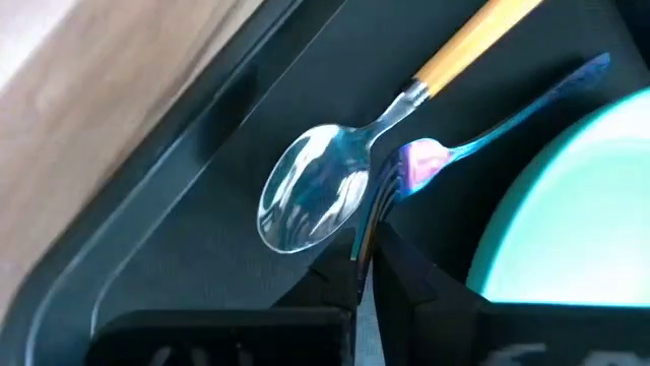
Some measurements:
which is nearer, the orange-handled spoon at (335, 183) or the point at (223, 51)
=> point at (223, 51)
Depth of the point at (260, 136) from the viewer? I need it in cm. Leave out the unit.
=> 14.4
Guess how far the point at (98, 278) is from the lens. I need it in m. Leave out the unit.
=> 0.130
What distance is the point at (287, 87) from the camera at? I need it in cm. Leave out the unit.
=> 14.3
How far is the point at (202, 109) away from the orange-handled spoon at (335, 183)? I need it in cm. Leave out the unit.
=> 6.3
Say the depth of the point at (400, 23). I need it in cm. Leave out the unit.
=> 15.1
